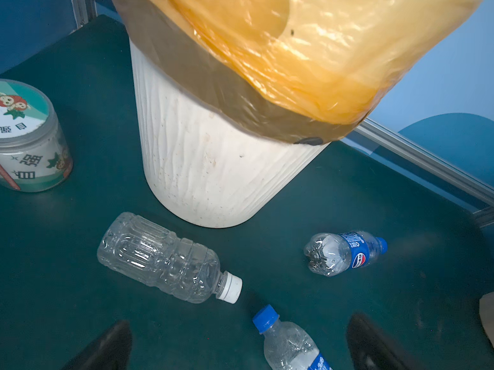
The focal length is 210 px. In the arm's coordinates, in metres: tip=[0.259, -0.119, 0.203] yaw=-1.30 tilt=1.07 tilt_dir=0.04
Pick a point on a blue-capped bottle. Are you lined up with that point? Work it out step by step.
Blue-capped bottle: at (290, 347)
Going straight down, the gripper lands at: (173, 333)
Offset right in the image: about 0.123 m
Offset up in the image: about -0.014 m
Image right, in the arm's axes = (cos(yaw), sin(yaw)) = (cos(-1.30), sin(-1.30)) = (0.267, -0.964)
Image up, in the arm's axes = (-sin(yaw), cos(yaw)) = (0.964, 0.267)
Move = offset right * image right + offset up * image up = 0.123 * (0.267, -0.964) + (-0.014) * (0.964, 0.267) = (0.019, -0.122) m
New position = tip + move = (0.259, -0.119) + (0.019, -0.122) = (0.278, -0.241) m
Distance to move = sqrt(0.019^2 + (-0.122)^2) = 0.123 m
Lined up (within 0.02 m)? 0.123 >= 0.02, so no
